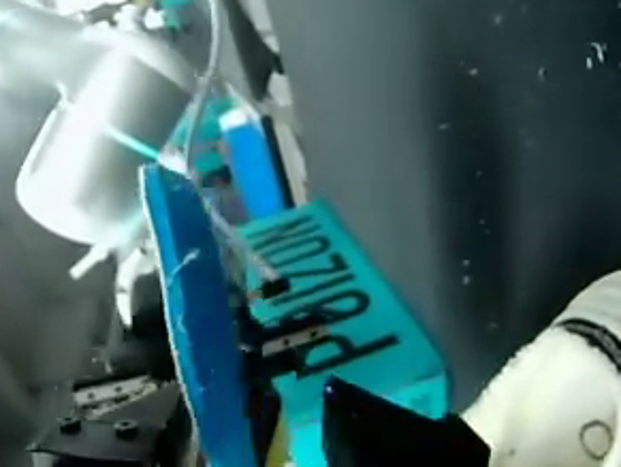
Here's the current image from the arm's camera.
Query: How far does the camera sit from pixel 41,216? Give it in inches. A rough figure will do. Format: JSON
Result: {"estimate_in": 12}
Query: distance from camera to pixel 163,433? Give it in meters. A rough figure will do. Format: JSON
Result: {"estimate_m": 0.09}
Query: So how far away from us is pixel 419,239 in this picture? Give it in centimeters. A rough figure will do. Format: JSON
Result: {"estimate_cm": 36}
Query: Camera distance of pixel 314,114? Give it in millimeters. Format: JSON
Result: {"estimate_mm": 560}
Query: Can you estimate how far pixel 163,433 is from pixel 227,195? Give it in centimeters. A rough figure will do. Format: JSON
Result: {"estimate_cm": 179}
